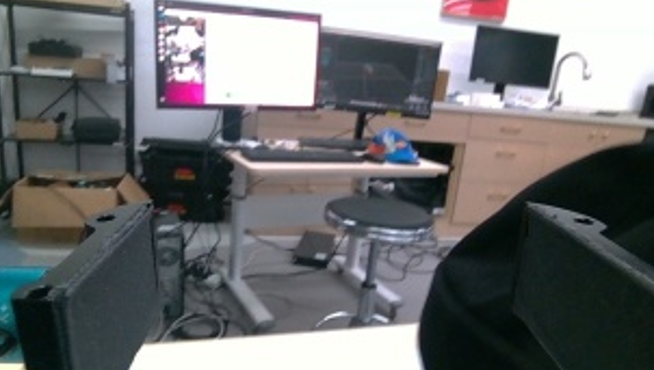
[request] Looking at this photo, what's the depth of the surface at column 213, row 22 in m?
[reply] 1.67
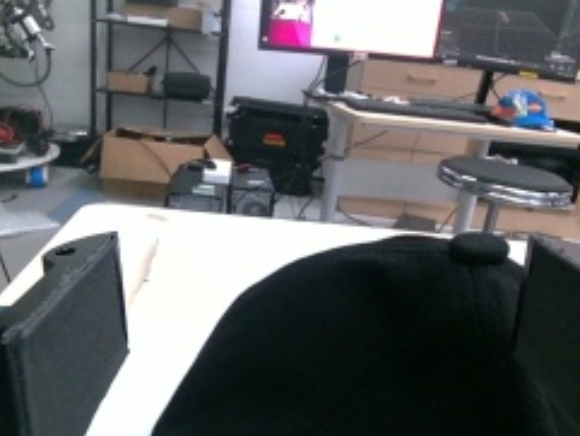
[request] Looking at this photo, what's the depth of the black cap at pixel column 386, row 393 in m?
[reply] 0.15
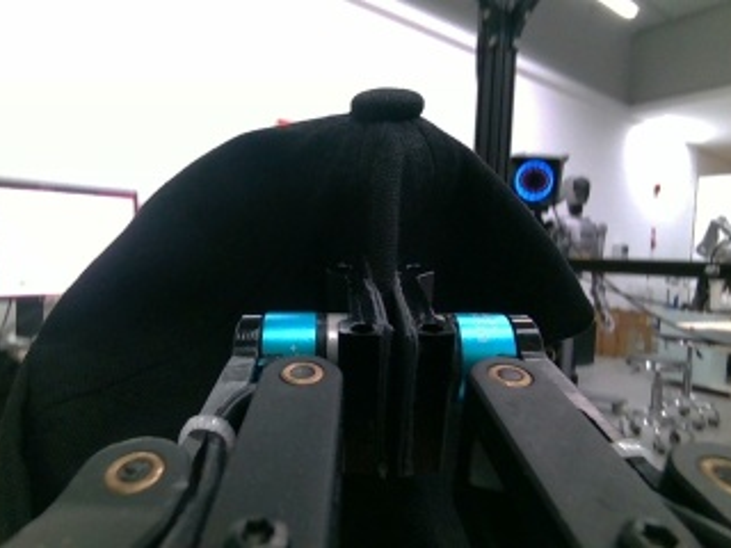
[request] Looking at this photo, what's the depth of the surface at column 517, row 423 in m?
[reply] 0.06
